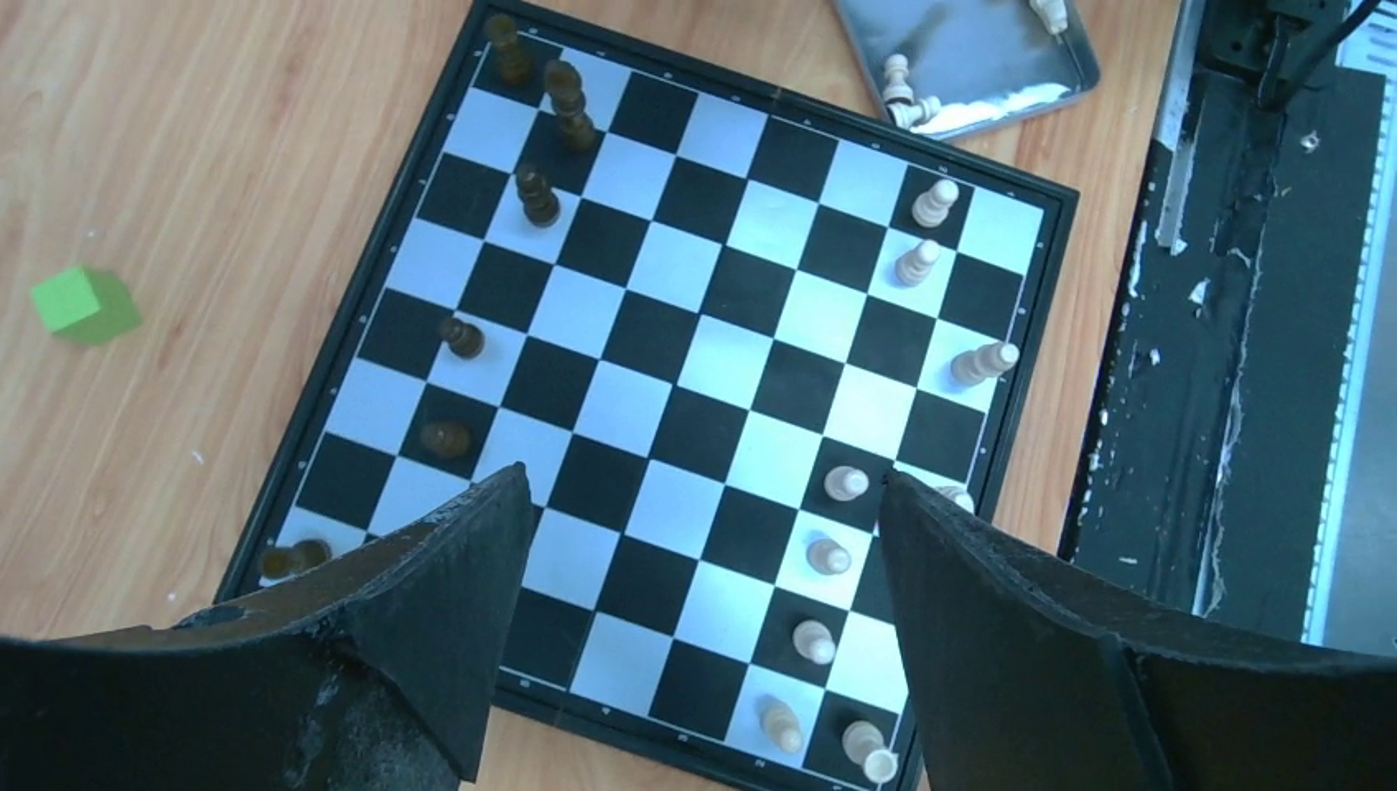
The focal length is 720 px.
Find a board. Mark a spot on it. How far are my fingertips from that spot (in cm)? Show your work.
Where the fingertips would meet: at (704, 485), depth ≈ 14.9 cm
Board: at (715, 355), depth ≈ 33.1 cm
Ahead = object depth - fingertip depth = 33.1 - 14.9 = 18.2 cm
Right of the fingertips ≈ 0.3 cm
Down from the fingertips ≈ -3.9 cm
Distance = sqrt(ahead^2 + right^2 + down^2) = sqrt(18.2^2 + 0.3^2 + (-3.9)^2) = 18.6 cm
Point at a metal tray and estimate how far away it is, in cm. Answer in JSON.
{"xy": [1002, 70], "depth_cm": 38.1}
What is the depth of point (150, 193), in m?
0.351
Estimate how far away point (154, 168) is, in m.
0.352
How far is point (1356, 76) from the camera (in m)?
0.388
